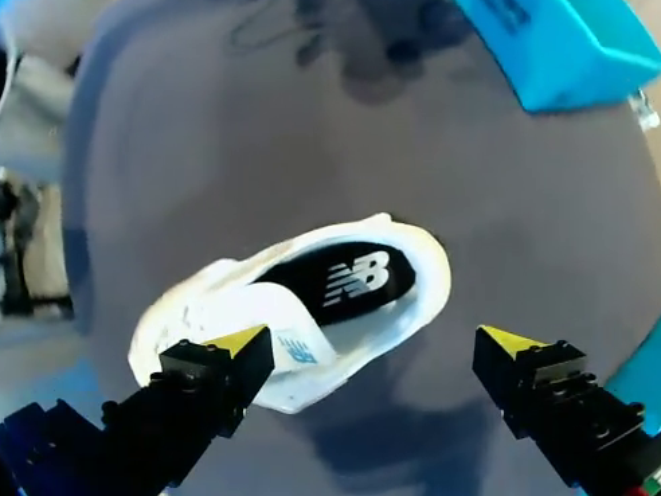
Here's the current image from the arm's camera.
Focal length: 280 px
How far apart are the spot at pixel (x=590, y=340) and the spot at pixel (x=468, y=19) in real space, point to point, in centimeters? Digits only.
47.1
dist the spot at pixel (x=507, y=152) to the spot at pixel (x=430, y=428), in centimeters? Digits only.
30.9
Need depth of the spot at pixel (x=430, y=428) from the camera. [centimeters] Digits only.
24.0
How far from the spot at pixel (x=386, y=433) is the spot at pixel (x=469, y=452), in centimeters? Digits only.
11.1
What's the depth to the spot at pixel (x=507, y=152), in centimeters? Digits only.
25.0
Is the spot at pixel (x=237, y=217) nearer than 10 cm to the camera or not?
nope
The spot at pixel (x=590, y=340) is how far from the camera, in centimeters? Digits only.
23.4
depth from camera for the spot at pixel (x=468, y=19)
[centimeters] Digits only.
25.9
